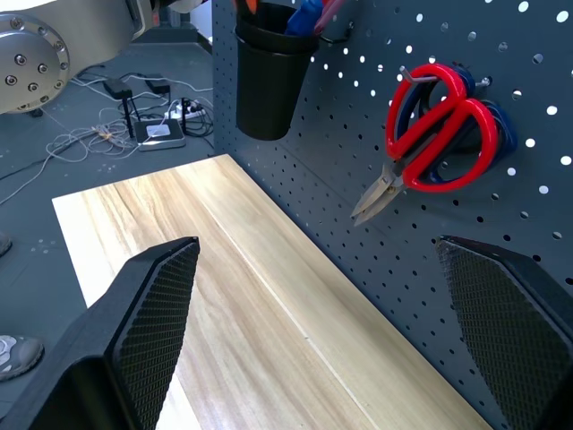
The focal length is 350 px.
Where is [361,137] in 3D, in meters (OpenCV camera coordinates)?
(0.081, -0.079, 0.362)

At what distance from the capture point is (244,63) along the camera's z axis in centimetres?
31.8

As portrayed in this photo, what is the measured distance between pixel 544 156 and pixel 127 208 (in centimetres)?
48.3

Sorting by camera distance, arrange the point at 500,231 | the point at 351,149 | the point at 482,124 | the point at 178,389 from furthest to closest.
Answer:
the point at 351,149 > the point at 178,389 > the point at 500,231 > the point at 482,124

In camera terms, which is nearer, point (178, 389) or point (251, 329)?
point (178, 389)

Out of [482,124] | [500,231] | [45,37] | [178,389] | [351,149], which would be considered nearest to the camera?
[45,37]

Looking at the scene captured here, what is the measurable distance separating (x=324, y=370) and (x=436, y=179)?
0.224 metres

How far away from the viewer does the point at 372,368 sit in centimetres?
36.8

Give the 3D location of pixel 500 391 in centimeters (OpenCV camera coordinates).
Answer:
(4.7, 3.8, 7.5)

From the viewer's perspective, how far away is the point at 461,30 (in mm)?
245

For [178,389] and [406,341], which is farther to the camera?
[406,341]

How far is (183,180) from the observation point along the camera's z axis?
0.570 meters

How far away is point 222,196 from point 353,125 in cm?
26.0

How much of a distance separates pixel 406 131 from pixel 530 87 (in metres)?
0.078

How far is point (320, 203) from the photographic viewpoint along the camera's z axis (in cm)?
46.4

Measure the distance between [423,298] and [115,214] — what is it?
0.411 metres

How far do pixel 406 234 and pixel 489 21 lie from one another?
0.624ft

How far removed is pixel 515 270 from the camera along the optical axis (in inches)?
2.88

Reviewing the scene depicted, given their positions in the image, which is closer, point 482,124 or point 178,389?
point 482,124

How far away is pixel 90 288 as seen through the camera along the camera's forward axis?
15.82 inches

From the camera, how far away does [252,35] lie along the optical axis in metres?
0.295

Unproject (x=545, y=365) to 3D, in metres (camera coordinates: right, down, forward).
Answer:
(0.047, 0.027, 0.062)

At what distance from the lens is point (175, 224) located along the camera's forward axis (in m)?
0.493
